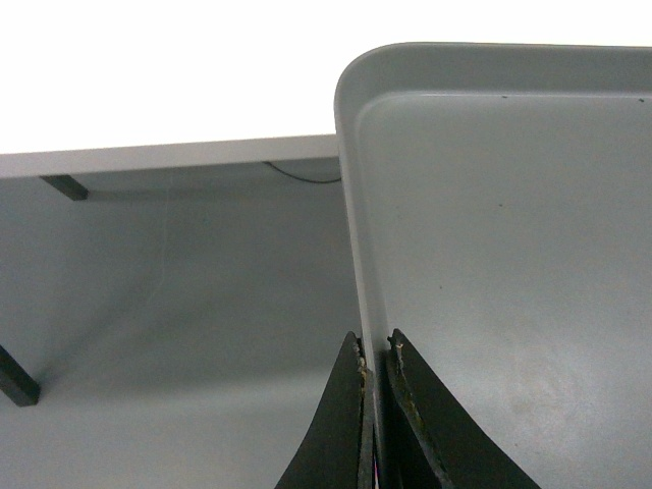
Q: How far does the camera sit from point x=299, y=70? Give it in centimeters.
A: The depth is 28.3 cm.
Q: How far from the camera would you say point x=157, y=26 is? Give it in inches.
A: It's 12.0 in away.
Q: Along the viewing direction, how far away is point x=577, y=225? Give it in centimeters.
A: Estimated at 12.9 cm.
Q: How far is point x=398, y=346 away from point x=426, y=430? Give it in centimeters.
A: 2.0 cm or so.
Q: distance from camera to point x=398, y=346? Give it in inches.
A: 3.4 in, roughly.
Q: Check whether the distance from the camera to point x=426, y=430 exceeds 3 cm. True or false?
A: True.
